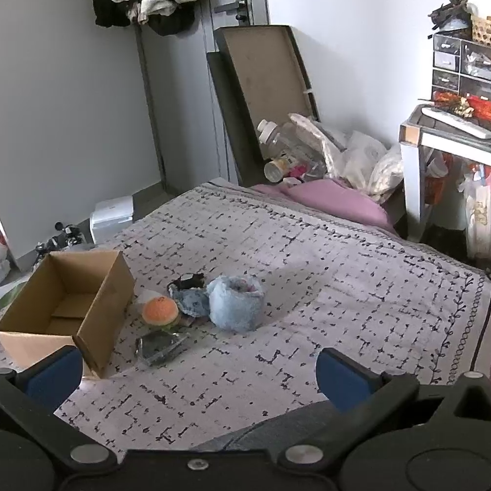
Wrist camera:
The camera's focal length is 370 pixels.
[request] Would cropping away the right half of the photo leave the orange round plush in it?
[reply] yes
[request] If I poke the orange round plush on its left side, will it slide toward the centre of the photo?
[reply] yes
